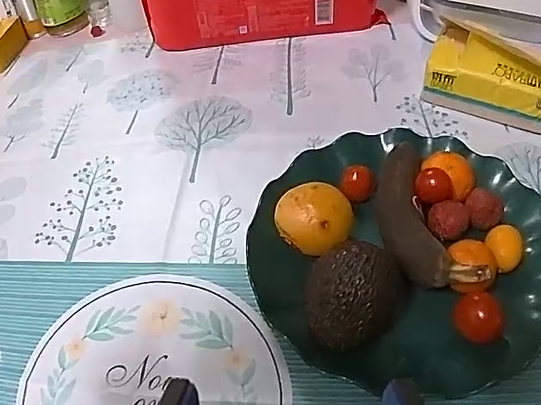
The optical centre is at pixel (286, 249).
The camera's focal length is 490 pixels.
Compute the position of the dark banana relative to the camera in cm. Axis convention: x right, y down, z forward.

(8.3, -2.6, 33.3)

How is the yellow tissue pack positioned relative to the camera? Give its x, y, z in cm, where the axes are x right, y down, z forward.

(19.1, -17.4, 42.0)

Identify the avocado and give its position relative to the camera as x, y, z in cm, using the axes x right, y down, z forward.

(3.8, 1.8, 29.2)

